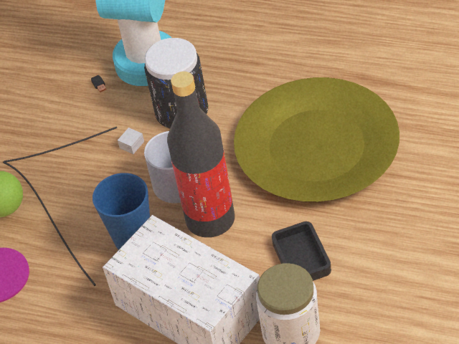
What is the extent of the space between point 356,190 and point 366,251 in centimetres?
10.0

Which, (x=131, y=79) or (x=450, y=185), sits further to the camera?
(x=131, y=79)

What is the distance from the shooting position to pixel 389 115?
1845 mm

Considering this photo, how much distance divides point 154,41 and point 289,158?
1.025 ft

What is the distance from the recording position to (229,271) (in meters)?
1.594

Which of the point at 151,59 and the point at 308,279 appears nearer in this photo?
the point at 308,279

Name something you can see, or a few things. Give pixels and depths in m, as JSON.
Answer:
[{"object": "plug", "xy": [98, 83], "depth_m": 1.982}, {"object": "bottle", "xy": [199, 163], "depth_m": 1.625}]

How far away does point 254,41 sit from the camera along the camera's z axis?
6.619 feet

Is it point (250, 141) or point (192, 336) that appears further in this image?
point (250, 141)

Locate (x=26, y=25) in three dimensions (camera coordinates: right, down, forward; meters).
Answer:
(-0.365, -0.264, 2.109)

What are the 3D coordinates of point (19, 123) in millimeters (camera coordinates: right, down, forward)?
(-351, -81, 1953)

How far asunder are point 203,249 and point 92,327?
204mm

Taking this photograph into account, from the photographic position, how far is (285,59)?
1980mm

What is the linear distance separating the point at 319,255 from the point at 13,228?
47.8 centimetres

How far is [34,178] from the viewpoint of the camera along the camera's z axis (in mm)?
1870

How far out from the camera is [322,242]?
1727 mm

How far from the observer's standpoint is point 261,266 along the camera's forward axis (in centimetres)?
171.2

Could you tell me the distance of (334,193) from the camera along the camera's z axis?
69.26 inches
